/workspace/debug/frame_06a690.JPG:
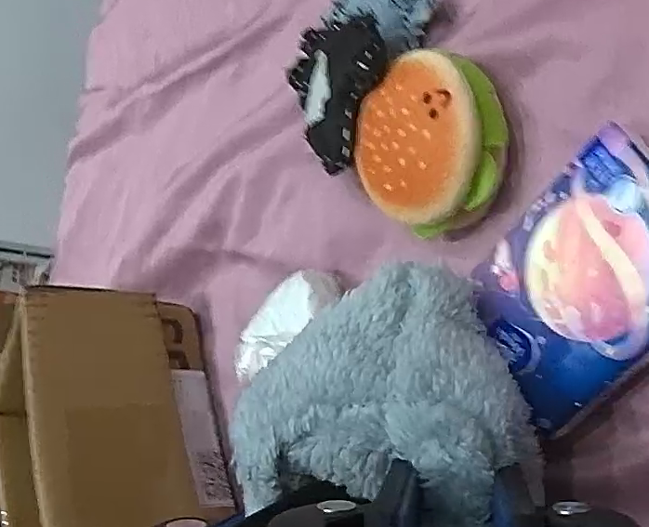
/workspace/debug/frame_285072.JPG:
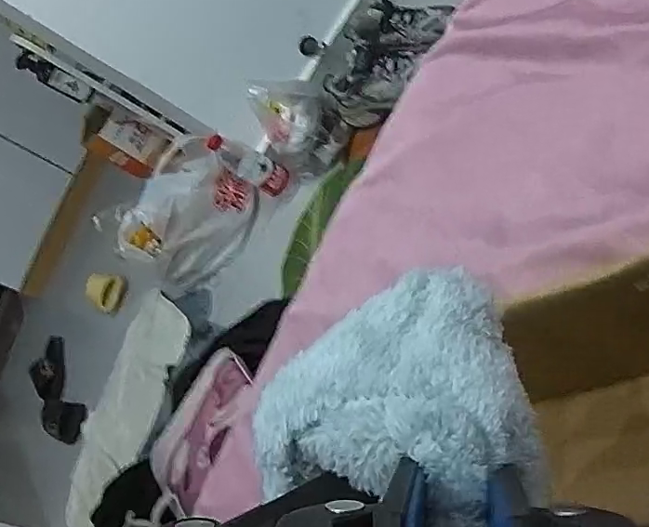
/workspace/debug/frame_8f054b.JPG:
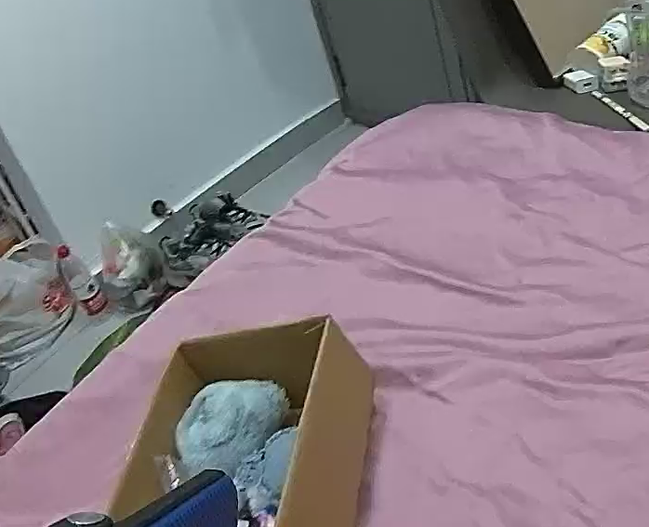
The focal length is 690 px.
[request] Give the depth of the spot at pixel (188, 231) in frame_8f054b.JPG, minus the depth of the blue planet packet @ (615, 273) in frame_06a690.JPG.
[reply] 145.9 cm.
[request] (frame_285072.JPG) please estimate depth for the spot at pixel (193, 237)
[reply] 145.6 cm.
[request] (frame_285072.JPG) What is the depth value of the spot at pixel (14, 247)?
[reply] 242.1 cm.
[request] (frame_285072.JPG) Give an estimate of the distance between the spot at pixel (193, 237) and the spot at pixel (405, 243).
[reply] 106.8 cm.
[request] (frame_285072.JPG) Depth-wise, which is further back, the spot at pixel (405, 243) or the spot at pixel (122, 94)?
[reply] The spot at pixel (122, 94).
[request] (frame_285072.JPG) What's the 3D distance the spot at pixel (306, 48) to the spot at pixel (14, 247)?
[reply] 154.3 cm.
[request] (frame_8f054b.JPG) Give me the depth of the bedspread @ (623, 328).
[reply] 53.5 cm.
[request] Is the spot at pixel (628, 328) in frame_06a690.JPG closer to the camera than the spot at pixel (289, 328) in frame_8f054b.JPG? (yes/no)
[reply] Yes.
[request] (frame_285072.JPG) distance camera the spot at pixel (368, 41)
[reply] 127.3 cm.
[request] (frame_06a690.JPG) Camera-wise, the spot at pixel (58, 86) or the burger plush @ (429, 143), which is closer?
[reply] The burger plush @ (429, 143).
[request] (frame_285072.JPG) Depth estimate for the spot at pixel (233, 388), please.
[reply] 116.6 cm.
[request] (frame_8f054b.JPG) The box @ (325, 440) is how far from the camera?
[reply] 46.5 cm.
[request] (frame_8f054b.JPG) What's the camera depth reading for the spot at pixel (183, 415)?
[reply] 56.1 cm.
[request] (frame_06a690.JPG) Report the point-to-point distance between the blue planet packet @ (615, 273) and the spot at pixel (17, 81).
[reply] 155.8 cm.
